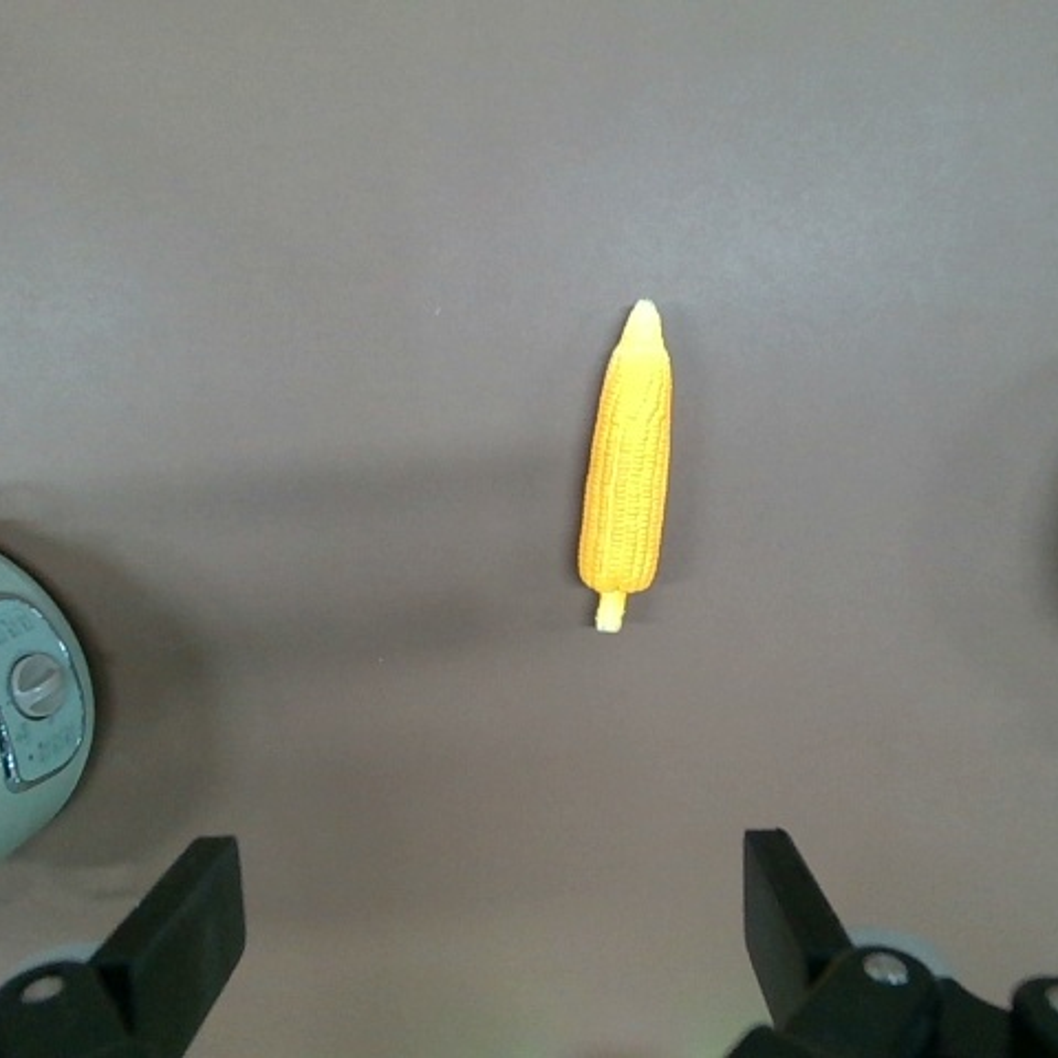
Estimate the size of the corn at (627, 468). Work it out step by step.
Real size ≈ 21.0 cm
Opposite edges: (610, 632), (646, 301)
Apparent size = √((646 − 610)² + (632 − 301)²) = 333 px
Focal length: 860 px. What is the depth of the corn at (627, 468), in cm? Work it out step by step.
Distance from the camera = focal length × real size / apparent size = 860 × 21.0 / 333 = 54.2 cm
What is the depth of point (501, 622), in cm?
58.3
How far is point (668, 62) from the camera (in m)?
0.50
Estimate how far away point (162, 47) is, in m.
0.52
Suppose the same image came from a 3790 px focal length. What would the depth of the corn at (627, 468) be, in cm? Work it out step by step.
Distance from the camera = focal length × real size / apparent size = 3790 × 21.0 / 333 = 239.0 cm
